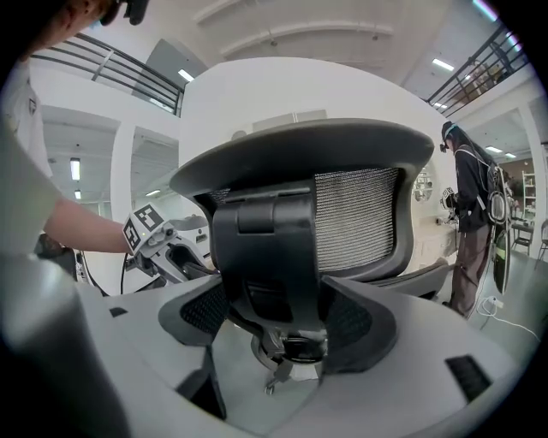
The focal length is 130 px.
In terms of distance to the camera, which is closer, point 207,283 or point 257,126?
point 207,283

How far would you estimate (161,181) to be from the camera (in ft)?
12.212

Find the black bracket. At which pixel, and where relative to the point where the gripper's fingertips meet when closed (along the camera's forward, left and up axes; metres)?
(266, 257), offset (-0.036, -0.002, 0.029)

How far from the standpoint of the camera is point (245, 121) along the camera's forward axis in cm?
121.3

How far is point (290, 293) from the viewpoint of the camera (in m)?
0.070

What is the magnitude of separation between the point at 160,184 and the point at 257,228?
230.50 inches

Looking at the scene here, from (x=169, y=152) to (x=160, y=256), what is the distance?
291.4 centimetres

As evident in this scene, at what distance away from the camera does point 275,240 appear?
0.221ft

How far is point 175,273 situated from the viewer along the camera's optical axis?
0.211 meters

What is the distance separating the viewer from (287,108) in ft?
3.391

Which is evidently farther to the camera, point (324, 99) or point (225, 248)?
point (324, 99)

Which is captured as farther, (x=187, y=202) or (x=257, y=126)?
(x=187, y=202)

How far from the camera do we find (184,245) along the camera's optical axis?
0.259 meters

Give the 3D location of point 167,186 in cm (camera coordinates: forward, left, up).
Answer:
(426.9, 433.6, 113.0)

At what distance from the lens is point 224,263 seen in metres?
0.077

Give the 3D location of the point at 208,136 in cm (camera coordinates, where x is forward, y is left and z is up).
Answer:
(143.5, 87.3, 103.2)

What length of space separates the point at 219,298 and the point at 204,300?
0.046 feet

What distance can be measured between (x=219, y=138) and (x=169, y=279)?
1.655m
